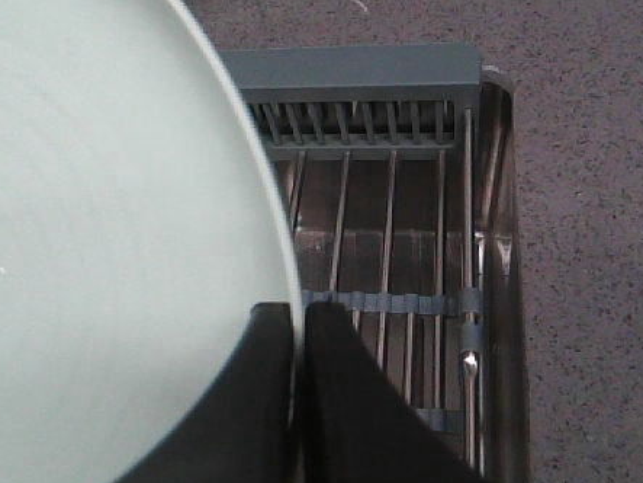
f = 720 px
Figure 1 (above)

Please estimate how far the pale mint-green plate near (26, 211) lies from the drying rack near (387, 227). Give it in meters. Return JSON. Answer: {"result_m": 0.343}
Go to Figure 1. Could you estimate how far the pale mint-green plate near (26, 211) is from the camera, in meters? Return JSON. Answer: {"result_m": 0.158}
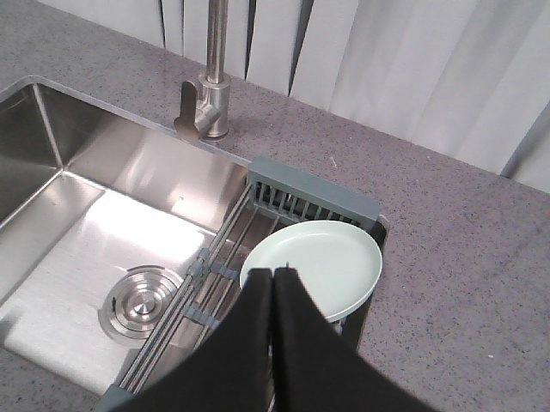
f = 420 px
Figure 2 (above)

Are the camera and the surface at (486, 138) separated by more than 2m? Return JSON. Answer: {"result": false}
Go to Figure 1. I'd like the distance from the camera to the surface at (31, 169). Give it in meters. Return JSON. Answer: {"result_m": 0.156}
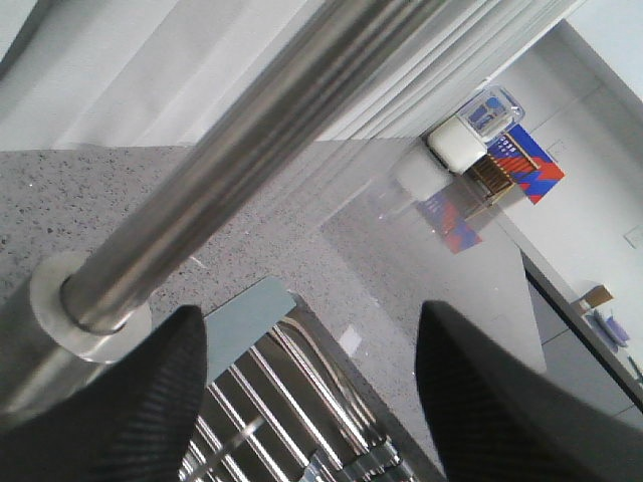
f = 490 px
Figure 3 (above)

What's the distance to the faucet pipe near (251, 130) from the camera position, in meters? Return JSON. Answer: {"result_m": 0.131}
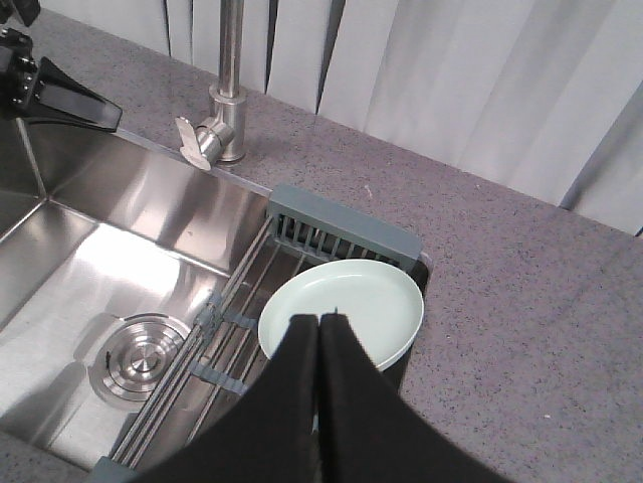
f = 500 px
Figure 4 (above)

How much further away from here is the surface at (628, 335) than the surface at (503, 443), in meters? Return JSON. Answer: {"result_m": 0.105}
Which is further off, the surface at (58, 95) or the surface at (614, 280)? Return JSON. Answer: {"result": "surface at (614, 280)"}
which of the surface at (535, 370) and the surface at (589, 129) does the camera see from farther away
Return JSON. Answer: {"result": "surface at (589, 129)"}
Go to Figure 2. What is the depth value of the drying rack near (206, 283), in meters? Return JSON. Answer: {"result_m": 0.556}
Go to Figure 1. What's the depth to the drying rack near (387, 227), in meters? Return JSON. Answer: {"result_m": 0.483}
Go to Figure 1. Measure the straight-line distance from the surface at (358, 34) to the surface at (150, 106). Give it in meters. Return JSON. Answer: {"result_m": 0.375}
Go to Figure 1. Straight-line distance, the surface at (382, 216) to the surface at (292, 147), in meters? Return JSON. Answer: {"result_m": 0.092}
